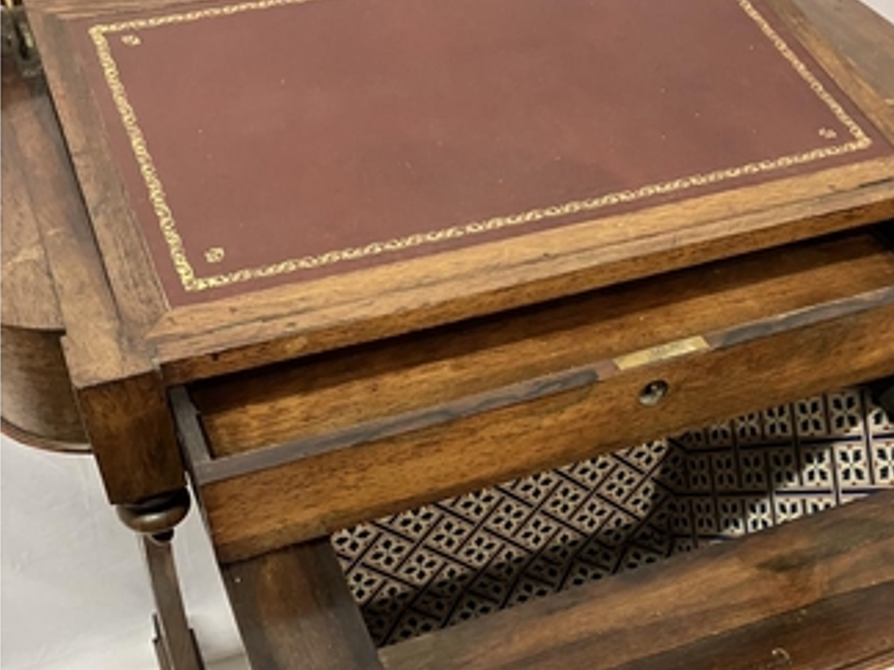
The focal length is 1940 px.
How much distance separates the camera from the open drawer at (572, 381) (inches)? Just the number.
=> 45.0
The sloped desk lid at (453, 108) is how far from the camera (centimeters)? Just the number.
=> 125.4
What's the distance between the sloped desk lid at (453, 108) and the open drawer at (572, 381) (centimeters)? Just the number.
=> 22.7
